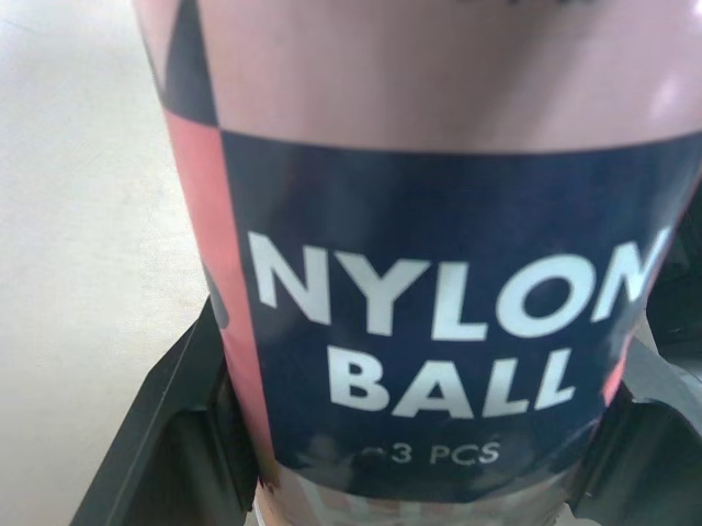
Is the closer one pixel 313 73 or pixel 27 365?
pixel 313 73

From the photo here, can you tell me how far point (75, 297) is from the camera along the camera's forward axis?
4.63 inches

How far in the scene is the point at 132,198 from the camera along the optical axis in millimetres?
133

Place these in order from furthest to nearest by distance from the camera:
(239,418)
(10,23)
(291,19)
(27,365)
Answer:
(10,23)
(27,365)
(239,418)
(291,19)

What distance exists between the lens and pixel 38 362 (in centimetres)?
10.9

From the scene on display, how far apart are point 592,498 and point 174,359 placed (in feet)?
0.220

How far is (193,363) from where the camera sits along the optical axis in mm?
61

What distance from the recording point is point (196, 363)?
61 mm

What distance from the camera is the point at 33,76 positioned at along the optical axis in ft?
0.480

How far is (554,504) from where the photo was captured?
6.5 cm

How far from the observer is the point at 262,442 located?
0.201 feet

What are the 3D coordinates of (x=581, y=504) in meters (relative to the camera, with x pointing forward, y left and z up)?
(0.067, -0.036, -0.039)

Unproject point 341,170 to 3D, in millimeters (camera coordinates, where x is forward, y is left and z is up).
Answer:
(45, 1, 9)

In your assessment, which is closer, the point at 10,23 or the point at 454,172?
the point at 454,172

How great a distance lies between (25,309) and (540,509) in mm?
129

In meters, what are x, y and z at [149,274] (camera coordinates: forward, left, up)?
(0.124, 0.059, -0.004)

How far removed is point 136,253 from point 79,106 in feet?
0.201

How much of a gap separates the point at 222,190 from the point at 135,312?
3.32 inches

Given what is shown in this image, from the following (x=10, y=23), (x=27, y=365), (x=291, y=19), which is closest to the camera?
(x=291, y=19)

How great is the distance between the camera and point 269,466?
0.063m

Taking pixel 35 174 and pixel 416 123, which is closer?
pixel 416 123

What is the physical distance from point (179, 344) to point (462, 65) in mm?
56

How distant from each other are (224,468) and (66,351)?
2.98 inches
